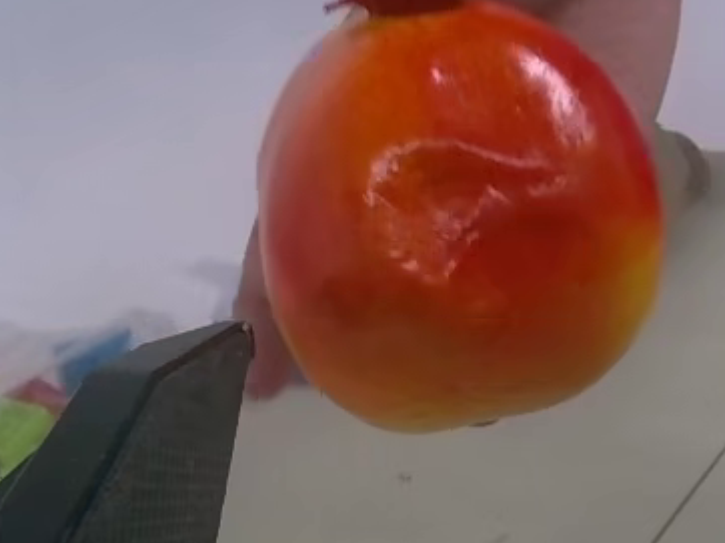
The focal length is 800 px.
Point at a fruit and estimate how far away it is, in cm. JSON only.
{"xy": [461, 215], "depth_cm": 9.6}
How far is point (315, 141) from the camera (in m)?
0.102
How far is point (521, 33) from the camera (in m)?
0.105
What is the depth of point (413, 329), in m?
0.097
